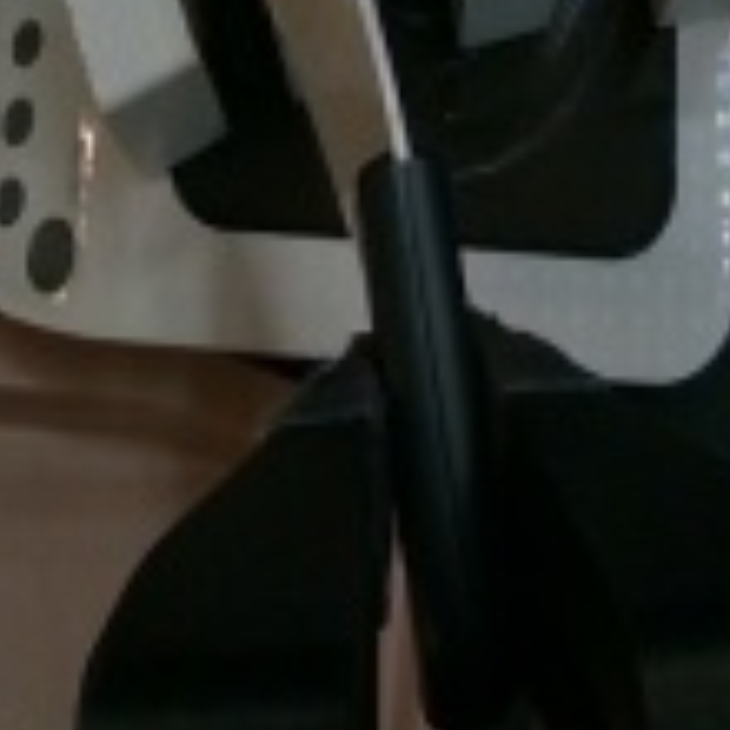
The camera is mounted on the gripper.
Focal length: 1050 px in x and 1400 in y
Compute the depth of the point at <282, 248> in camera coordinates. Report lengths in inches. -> 8.5 in.
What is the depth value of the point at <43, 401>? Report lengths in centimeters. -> 23.8 cm.
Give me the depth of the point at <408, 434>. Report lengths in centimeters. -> 11.3 cm.
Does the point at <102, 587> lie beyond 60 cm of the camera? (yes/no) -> No.
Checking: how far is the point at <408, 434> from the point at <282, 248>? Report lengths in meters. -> 0.108 m.
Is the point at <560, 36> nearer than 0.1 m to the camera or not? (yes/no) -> No.
